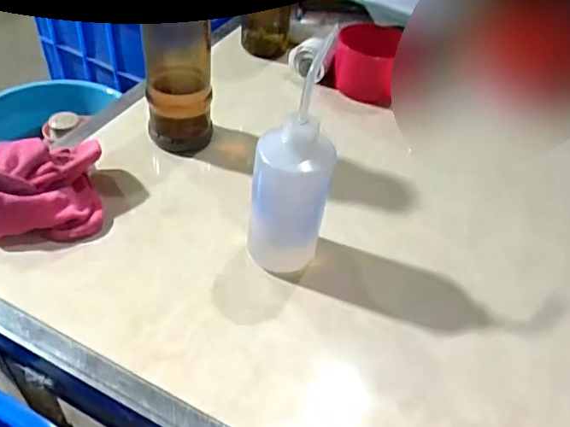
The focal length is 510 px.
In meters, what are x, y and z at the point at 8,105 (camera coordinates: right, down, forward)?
(-0.608, -0.238, 1.112)

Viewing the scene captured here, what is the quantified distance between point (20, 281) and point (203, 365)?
0.639 ft

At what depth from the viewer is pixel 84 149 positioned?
0.554 meters

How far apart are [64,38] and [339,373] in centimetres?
125.6

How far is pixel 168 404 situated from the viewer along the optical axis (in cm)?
40.8

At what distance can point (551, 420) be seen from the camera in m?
0.436

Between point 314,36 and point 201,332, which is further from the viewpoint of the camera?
point 314,36

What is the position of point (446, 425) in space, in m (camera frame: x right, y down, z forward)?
(0.134, 0.176, 0.426)

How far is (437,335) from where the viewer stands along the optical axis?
48.4cm

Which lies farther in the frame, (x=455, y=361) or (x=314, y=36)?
(x=314, y=36)

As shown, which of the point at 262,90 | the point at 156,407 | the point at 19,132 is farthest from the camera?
the point at 19,132

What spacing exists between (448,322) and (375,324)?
70 millimetres

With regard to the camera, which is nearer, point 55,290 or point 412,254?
point 55,290

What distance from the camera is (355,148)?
0.693 m

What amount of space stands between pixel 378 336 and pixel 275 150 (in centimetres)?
19.8

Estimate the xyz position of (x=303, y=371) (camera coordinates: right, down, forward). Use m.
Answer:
(0.016, 0.137, 0.440)

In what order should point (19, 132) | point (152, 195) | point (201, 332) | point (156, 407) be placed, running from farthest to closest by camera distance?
point (19, 132) → point (152, 195) → point (201, 332) → point (156, 407)

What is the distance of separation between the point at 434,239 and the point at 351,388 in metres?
0.233

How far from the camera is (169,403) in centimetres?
40.8

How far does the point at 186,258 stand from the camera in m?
0.512

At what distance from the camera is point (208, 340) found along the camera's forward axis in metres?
0.451

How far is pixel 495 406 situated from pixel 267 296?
0.220m

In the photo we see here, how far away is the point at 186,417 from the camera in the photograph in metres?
0.401
